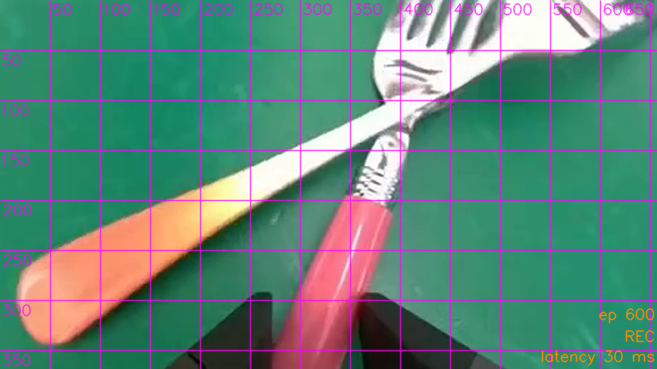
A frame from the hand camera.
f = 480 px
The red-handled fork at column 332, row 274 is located one centimetre from the end effector's fingertips.
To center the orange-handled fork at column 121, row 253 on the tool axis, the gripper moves five centimetres left and one centimetre up.
